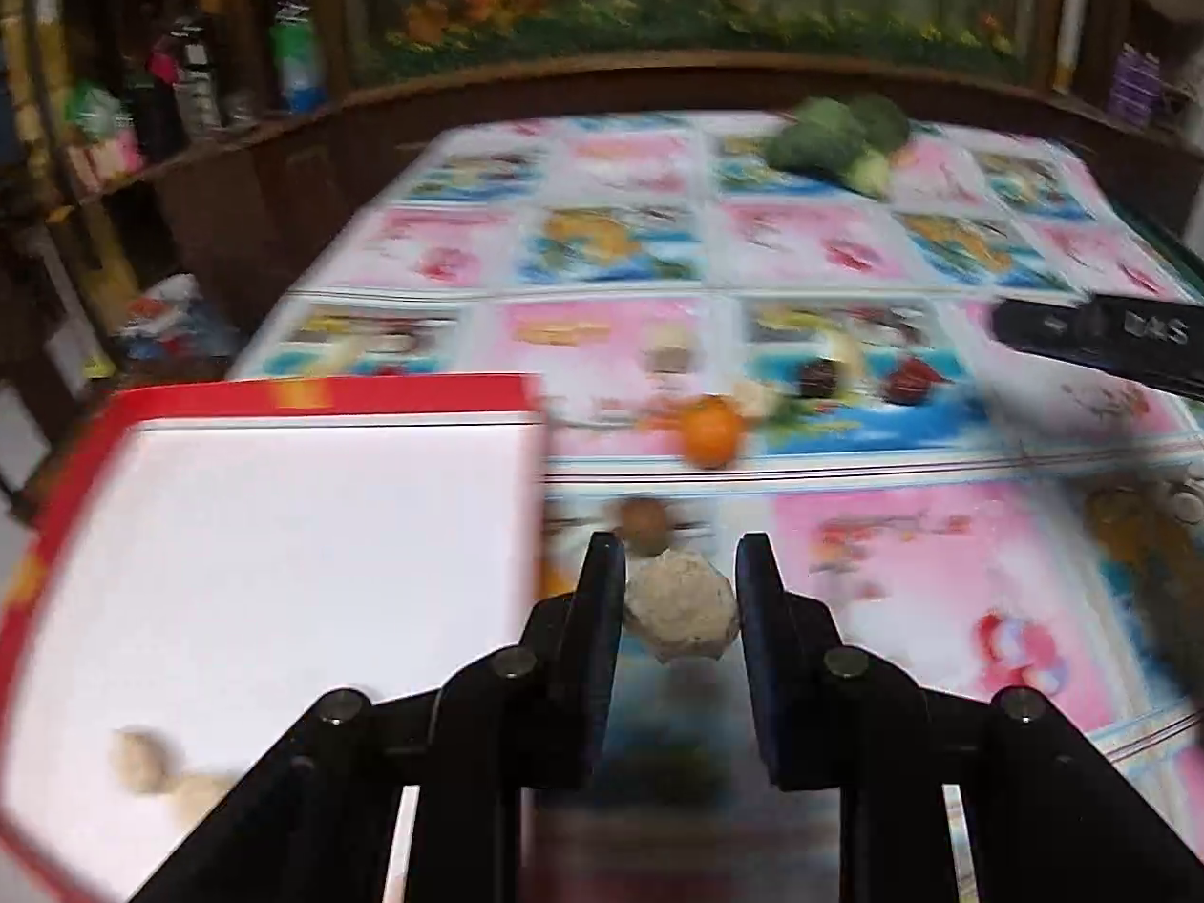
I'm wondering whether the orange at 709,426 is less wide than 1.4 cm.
No.
